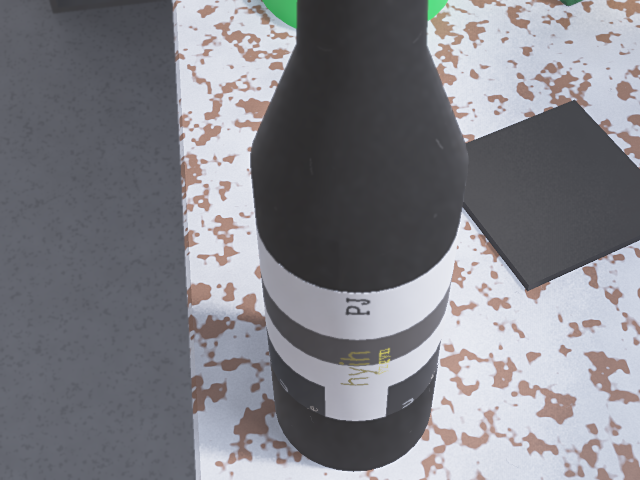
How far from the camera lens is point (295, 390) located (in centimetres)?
33.8

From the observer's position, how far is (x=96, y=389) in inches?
55.42

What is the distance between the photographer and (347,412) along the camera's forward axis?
0.334 meters

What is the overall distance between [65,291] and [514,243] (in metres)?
1.178

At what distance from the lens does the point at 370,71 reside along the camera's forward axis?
233 mm

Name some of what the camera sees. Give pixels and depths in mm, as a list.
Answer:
- tile (552, 193): 443 mm

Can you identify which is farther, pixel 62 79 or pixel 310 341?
pixel 62 79

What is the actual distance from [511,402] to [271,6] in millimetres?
247

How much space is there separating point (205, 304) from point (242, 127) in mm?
100

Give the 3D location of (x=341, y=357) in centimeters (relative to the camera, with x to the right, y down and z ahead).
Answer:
(0.6, 3.5, 30.7)

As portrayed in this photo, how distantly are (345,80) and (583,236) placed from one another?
0.223 metres

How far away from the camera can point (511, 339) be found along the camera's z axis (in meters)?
0.403

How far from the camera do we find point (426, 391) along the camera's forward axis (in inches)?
13.73

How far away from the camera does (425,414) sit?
36.5 centimetres

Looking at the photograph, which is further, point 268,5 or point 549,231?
point 268,5

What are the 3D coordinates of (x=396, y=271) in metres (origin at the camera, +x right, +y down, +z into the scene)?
(0.021, 0.008, 0.273)

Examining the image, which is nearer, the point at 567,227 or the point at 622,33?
the point at 567,227

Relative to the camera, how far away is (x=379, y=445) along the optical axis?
0.356 metres
